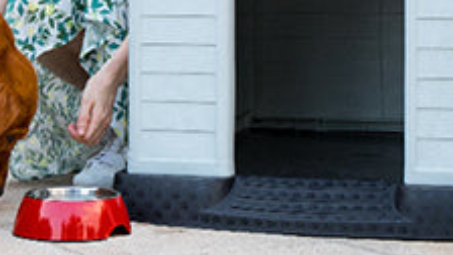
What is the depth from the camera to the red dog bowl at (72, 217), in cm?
289.1
